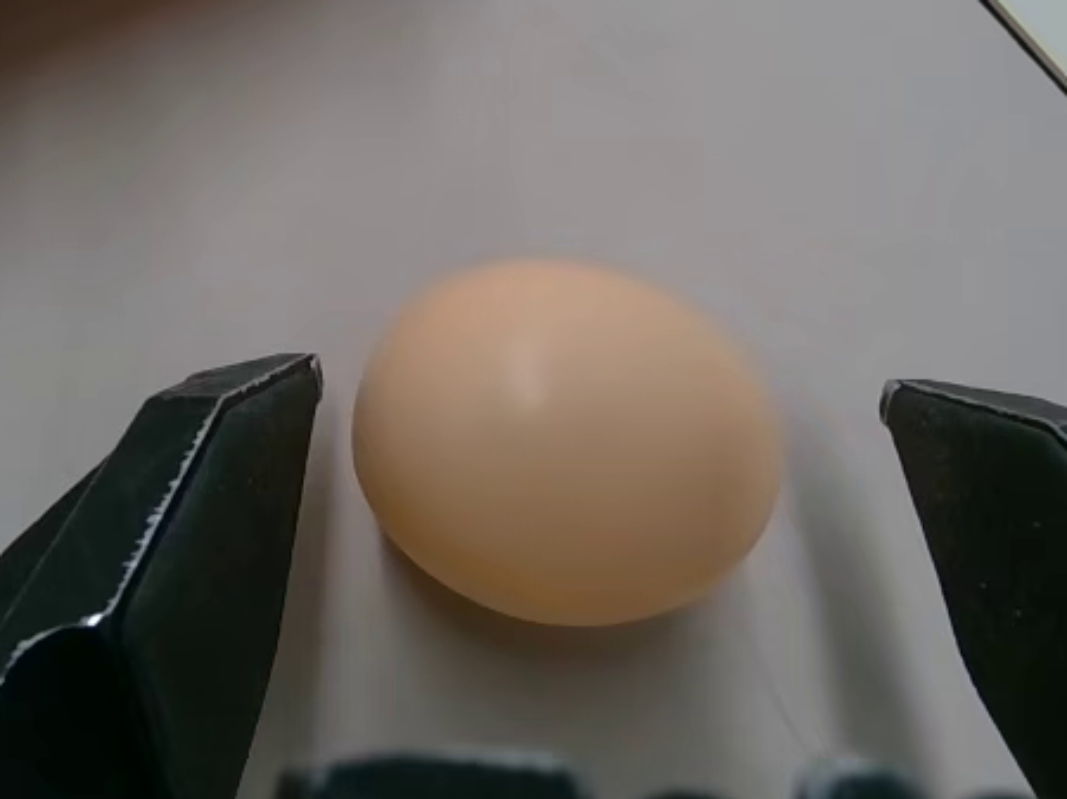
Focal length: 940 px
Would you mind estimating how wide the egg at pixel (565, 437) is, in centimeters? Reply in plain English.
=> The span of the egg at pixel (565, 437) from edge to edge is 4.3 cm.
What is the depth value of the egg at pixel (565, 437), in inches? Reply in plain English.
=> The egg at pixel (565, 437) appears at a camera distance of 3.4 in.
